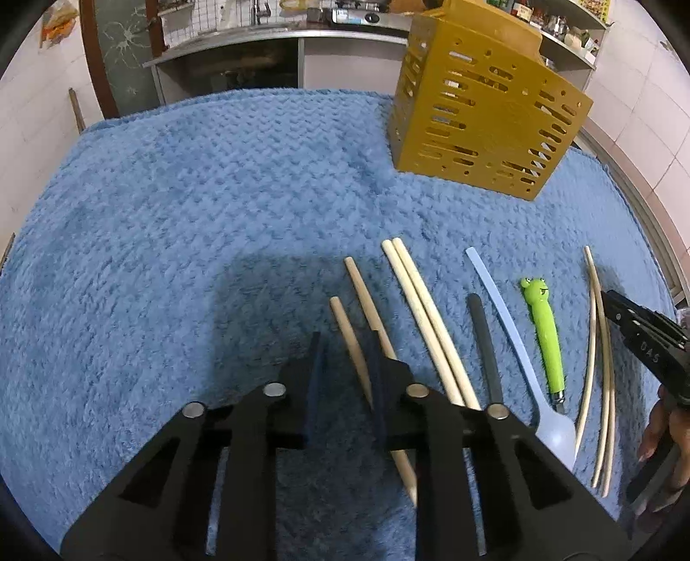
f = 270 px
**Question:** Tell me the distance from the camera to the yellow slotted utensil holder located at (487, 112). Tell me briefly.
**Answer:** Depth: 147 millimeters.

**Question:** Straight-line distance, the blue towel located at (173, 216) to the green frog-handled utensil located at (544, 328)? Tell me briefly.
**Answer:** Best guess: 264 millimeters.

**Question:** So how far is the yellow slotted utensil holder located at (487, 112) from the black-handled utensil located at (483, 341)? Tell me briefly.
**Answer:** My estimate is 158 millimeters.

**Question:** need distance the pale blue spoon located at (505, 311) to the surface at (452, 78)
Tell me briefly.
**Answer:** 155 millimeters or so.

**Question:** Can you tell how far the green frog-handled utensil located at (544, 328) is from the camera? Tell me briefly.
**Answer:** Depth: 135 millimeters.

